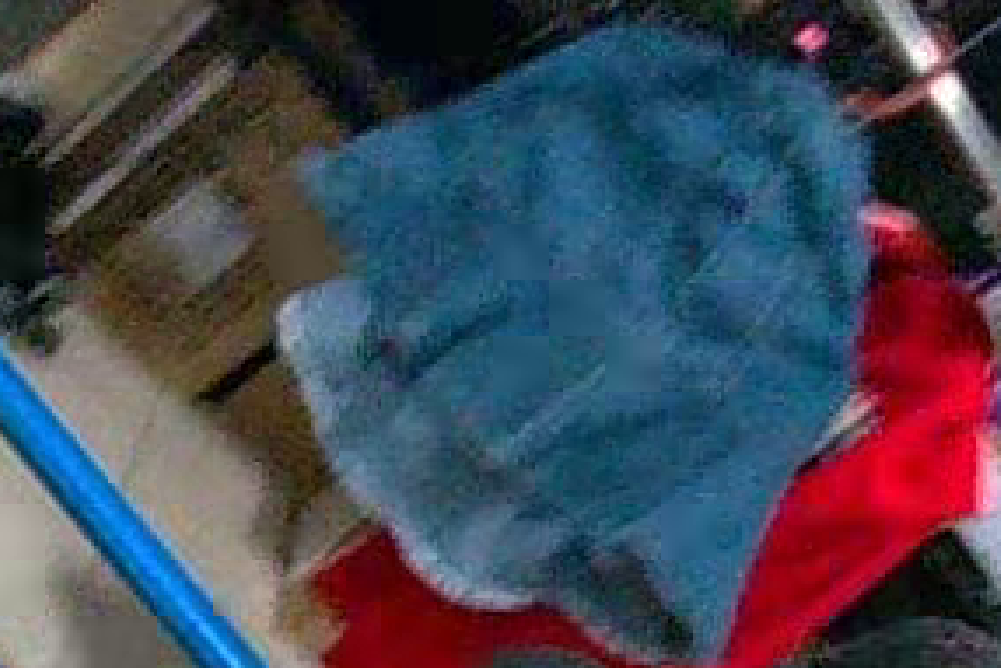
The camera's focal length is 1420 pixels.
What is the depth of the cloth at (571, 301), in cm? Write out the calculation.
Real span: about 41.1 cm
Endpoints: (495, 606), (640, 29)
Span in the image = sqrt((640 - 495)^2 + (606 - 29)^2) = 595 px
Distance from the camera = focal length * real span / span in the image = 1420 * 41.1 / 595 = 98.1 cm
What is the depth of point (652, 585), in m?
0.864
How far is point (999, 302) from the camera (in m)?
0.981
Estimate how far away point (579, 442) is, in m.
0.879
